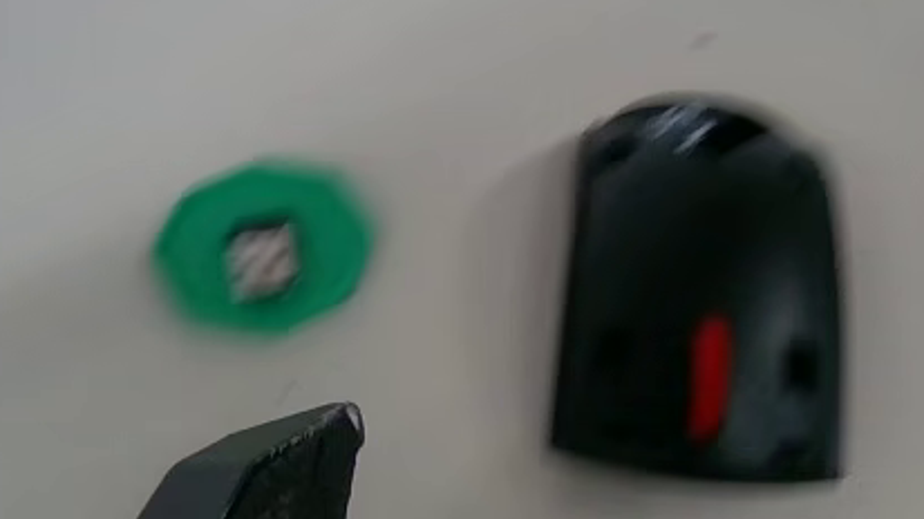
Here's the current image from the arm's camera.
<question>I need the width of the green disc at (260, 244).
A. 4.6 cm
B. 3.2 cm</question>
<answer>A. 4.6 cm</answer>
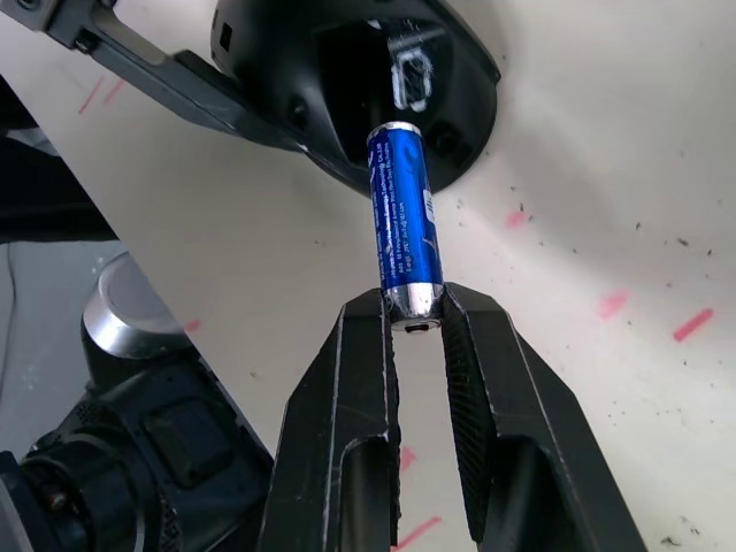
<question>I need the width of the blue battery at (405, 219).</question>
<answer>1.3 cm</answer>
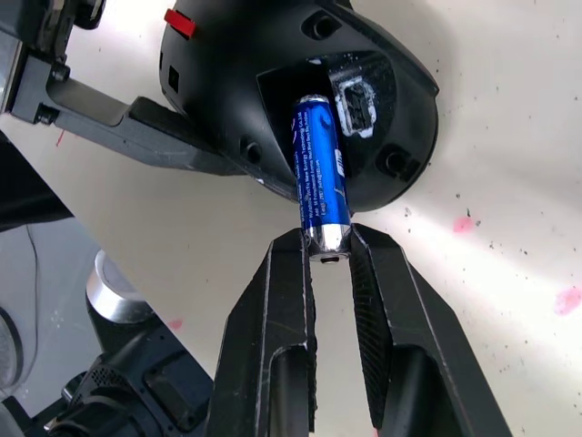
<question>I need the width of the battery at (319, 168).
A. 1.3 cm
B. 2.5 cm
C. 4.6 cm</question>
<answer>A. 1.3 cm</answer>
